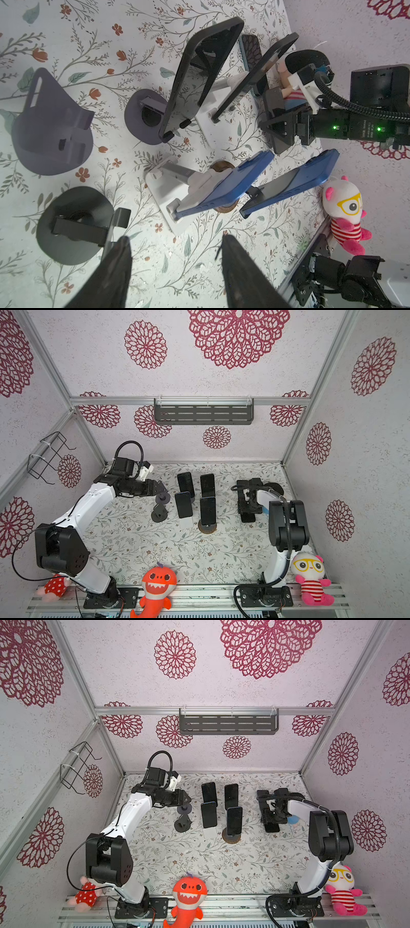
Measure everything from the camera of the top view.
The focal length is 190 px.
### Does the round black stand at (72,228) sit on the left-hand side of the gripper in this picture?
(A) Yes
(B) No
A

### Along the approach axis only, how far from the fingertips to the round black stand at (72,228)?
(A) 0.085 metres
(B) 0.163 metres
A

